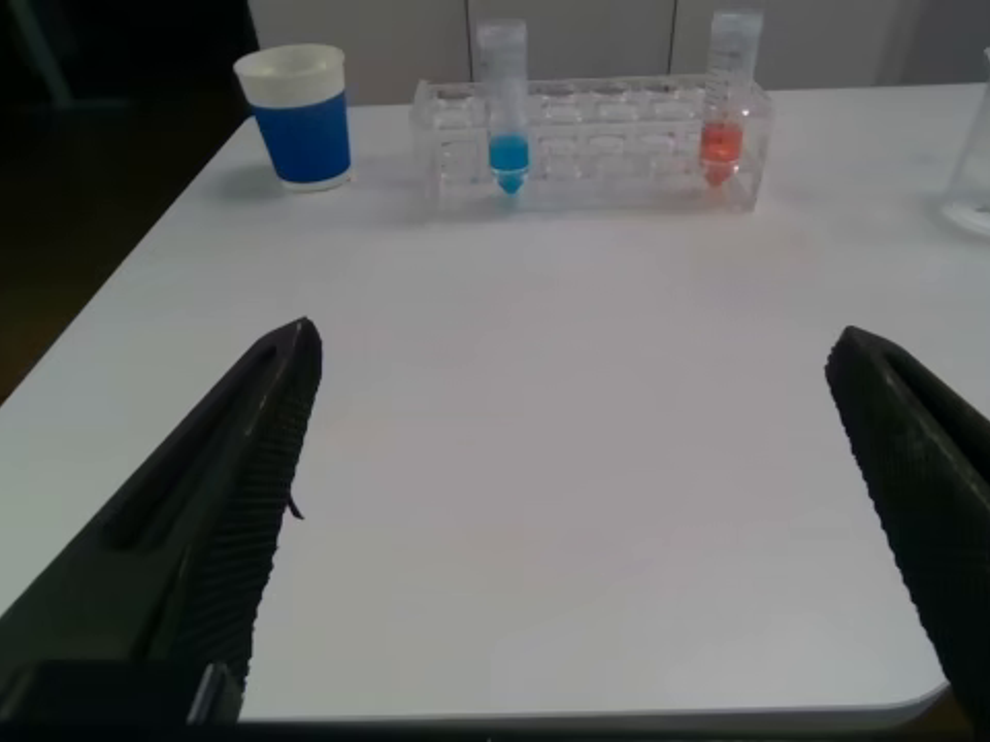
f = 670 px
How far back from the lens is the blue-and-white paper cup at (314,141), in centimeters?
49 centimeters
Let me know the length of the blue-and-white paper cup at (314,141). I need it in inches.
4 inches
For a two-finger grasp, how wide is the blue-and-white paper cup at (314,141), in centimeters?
6 centimeters
